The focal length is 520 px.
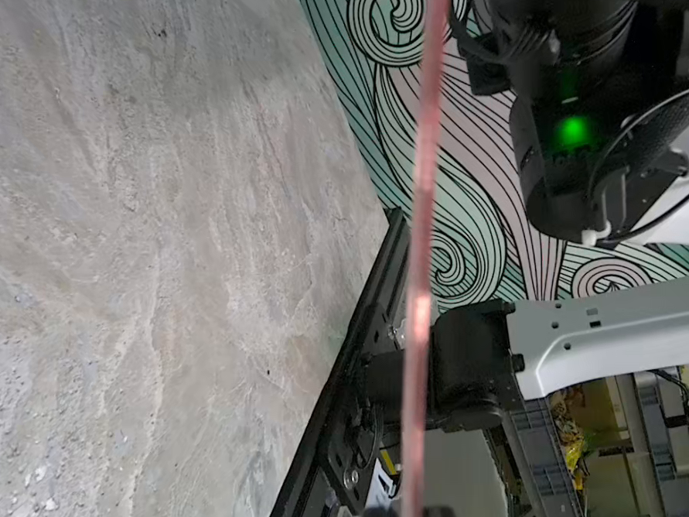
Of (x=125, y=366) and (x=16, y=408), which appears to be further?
(x=125, y=366)

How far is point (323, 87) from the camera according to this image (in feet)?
1.923

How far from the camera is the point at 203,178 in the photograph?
36.3 cm

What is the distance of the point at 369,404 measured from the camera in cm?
45.7

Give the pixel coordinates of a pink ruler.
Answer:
(424, 168)

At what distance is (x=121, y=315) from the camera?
0.278m

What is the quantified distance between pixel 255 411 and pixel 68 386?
130 millimetres

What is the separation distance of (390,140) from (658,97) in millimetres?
501

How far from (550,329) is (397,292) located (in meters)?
0.251

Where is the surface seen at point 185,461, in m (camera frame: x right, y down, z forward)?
(-0.081, 0.101, 0.294)

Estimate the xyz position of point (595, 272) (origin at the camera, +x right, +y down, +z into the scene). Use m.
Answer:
(0.357, 0.019, 0.700)

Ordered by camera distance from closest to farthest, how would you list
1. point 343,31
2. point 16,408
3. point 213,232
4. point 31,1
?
point 16,408 → point 31,1 → point 213,232 → point 343,31

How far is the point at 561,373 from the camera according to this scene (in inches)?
15.01

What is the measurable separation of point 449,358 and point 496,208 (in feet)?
1.096

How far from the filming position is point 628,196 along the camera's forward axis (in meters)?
0.228

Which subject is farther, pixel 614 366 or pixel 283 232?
pixel 283 232

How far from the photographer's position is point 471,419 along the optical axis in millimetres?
416

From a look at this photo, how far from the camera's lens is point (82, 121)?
0.936 ft
